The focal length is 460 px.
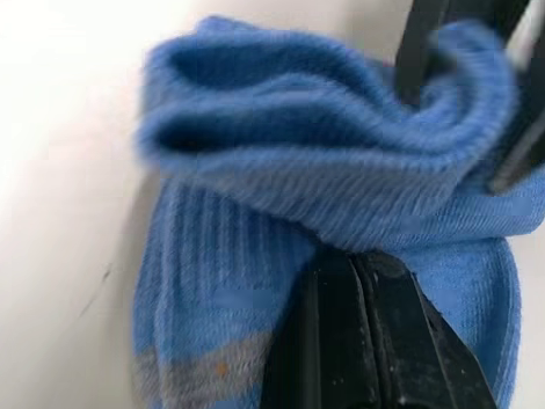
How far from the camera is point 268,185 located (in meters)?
0.062

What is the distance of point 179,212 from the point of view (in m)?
0.085

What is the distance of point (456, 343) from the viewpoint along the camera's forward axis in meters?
0.064

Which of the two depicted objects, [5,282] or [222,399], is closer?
[222,399]

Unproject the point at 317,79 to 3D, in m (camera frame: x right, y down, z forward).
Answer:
(0.006, -0.017, 0.063)

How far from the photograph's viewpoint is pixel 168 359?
78mm

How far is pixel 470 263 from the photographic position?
0.340ft

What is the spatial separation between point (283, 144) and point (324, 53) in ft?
0.049

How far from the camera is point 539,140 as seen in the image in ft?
0.234

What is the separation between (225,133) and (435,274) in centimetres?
6.5

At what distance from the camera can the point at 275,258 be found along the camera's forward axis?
0.085 m

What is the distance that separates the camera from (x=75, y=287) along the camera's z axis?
109 mm

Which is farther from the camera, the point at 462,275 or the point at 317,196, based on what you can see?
the point at 462,275

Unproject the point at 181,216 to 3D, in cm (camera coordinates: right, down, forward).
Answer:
(-1.6, 0.2, 8.5)

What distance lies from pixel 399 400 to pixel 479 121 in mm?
39

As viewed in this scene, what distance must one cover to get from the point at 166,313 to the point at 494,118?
61mm

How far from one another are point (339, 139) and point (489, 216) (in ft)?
0.184

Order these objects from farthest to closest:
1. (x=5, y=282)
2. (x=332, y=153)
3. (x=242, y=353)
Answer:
(x=5, y=282), (x=242, y=353), (x=332, y=153)

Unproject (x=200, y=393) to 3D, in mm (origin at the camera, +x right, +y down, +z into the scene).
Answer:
(-12, 32, 77)

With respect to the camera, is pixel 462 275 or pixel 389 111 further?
pixel 462 275

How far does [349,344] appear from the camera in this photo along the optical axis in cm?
6.1

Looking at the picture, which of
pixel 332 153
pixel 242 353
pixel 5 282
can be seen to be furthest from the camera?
pixel 5 282

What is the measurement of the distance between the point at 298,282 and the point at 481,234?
0.047m
